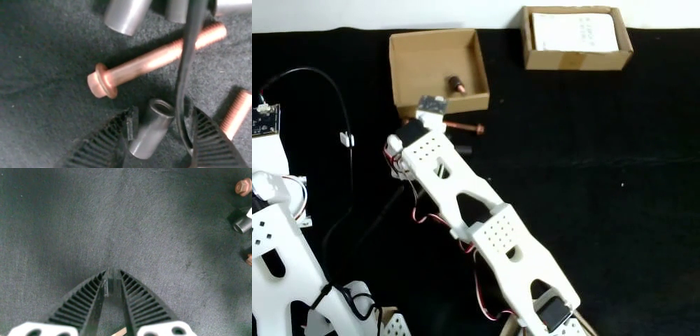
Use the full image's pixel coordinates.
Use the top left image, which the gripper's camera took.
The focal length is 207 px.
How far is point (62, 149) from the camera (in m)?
0.18
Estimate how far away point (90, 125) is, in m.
0.16
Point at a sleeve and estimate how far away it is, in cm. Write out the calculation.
Position in the image: (151, 134)
Edges: (141, 125), (164, 135)
Apparent size = √((164 − 141)² + (135 − 125)²) = 25 px
Physical size ≈ 1.6 cm
Distance from the camera = focal length × physical size / apparent size = 207 × 1.6 / 25 = 13.2 cm
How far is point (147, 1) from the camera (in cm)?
10.6
